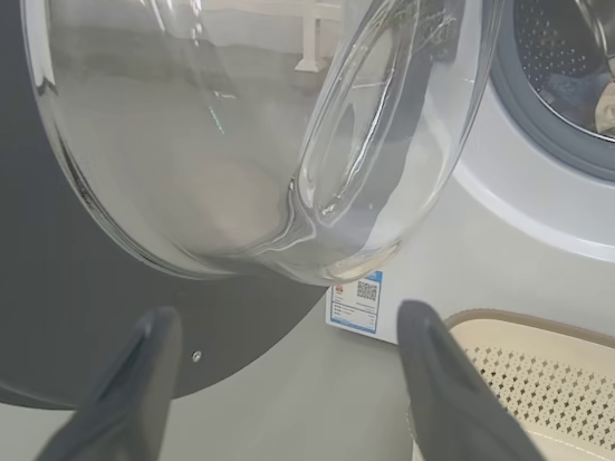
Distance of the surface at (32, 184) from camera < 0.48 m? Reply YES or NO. YES
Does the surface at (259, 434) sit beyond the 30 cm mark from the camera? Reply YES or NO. YES
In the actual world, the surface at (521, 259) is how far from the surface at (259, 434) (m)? Around 0.347 m, point to point.
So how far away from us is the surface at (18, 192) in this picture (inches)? The camera is 7.8 in from the surface at (18, 192).
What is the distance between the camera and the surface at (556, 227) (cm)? Close to 54.9 cm.
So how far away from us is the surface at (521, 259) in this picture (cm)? It's about 56.8 cm away.
